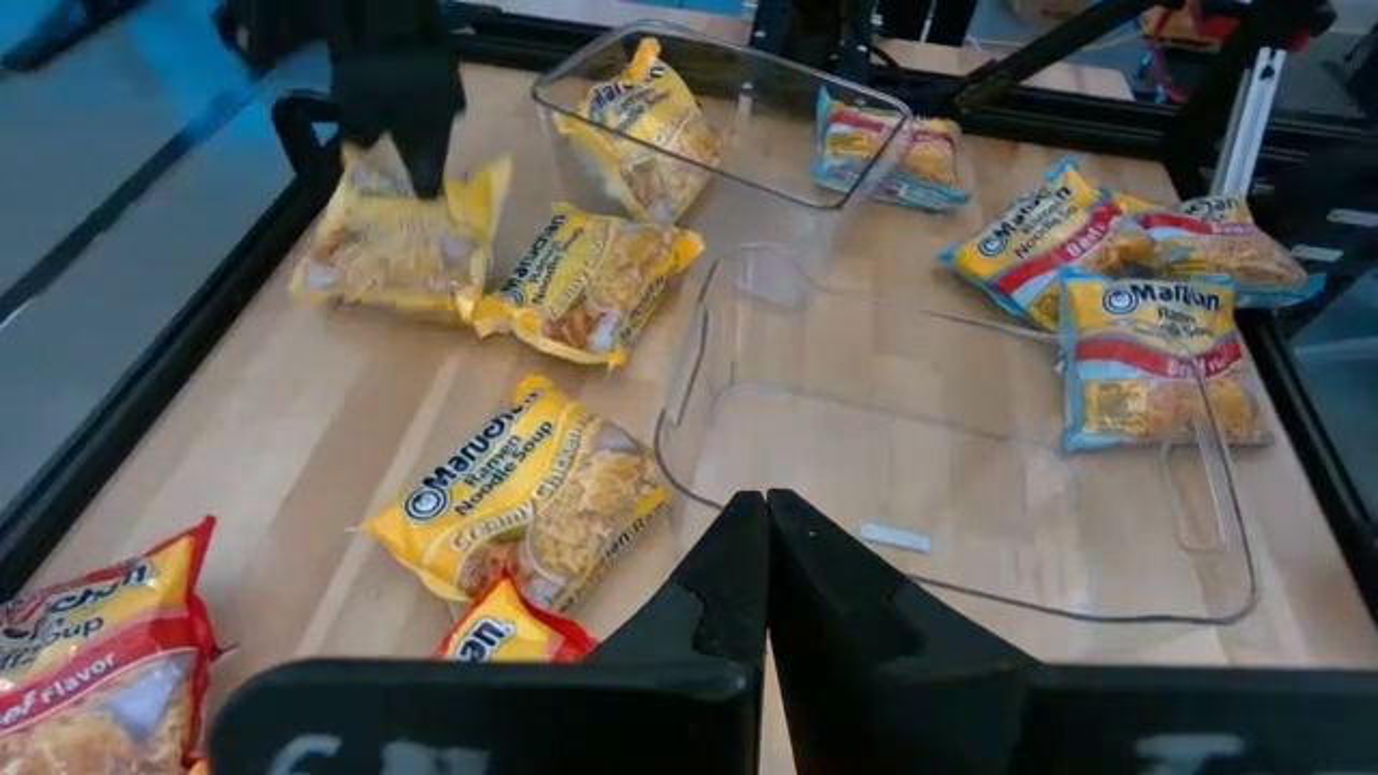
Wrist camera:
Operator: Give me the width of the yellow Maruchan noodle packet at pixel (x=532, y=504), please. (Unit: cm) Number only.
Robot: 12.4
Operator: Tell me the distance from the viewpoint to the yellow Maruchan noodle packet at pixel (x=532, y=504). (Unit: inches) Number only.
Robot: 14.1
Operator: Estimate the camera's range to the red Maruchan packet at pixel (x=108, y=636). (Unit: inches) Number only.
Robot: 11.5
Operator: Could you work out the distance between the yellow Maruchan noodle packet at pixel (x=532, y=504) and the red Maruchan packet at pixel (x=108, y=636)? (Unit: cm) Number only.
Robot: 18.3
